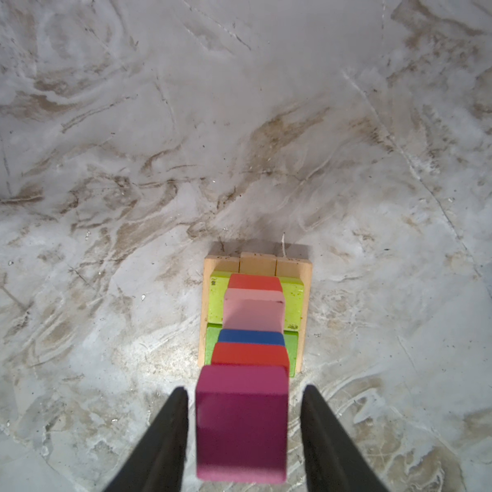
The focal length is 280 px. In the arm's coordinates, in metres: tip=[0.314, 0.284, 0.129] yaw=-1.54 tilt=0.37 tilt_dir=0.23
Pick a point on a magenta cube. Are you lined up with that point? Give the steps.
Magenta cube: at (241, 425)
Where the gripper would land: (242, 402)
Error right in the image ~ 0.000 m
Error up in the image ~ -0.002 m
Image right, in the arm's axes = (cos(yaw), sin(yaw)) = (cos(-1.54), sin(-1.54)) = (0.031, -1.000)
Image up, in the arm's axes = (-sin(yaw), cos(yaw)) = (1.000, 0.031)
Move = error right * image right + error up * image up = 0.000 * (0.031, -1.000) + (-0.002) * (1.000, 0.031) = (-0.002, 0.000) m
New position = tip + move = (0.314, 0.284) + (-0.002, 0.000) = (0.312, 0.284) m
Length of the move = sqrt((-0.002)**2 + 0.000**2) = 0.002 m
Lined up (within 0.02 m)? 0.002 < 0.02, so yes
